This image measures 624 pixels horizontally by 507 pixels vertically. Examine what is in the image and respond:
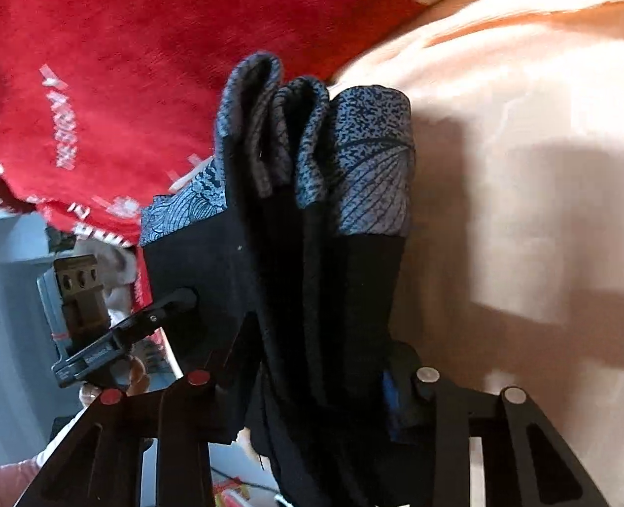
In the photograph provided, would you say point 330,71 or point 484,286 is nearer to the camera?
point 484,286

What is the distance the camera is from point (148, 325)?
22.9 cm

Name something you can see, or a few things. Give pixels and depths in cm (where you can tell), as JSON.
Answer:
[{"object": "pants", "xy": [319, 301]}, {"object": "blanket", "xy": [146, 30]}, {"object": "sheet", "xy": [565, 202], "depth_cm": 9.5}, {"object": "waistband folds", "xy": [319, 143]}]

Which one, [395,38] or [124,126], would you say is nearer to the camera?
[395,38]

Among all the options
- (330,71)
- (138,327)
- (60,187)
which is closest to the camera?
(330,71)

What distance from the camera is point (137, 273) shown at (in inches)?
54.31

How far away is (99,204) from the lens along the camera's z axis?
0.584 metres

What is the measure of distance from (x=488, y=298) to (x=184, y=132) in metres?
0.290

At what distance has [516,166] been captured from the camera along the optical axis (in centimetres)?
11.3

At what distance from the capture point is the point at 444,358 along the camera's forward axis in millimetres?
149

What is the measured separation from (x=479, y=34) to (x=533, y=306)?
13.3 cm

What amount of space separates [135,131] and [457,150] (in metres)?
0.306

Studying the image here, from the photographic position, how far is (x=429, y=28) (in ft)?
0.381

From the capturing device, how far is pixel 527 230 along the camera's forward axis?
0.112 meters

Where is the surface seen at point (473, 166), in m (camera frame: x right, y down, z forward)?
(0.079, -0.042, 0.130)

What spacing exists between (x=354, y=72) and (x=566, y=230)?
0.150 meters

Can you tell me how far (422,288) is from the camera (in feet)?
0.524

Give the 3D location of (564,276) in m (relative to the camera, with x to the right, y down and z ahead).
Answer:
(0.109, 0.011, 0.098)
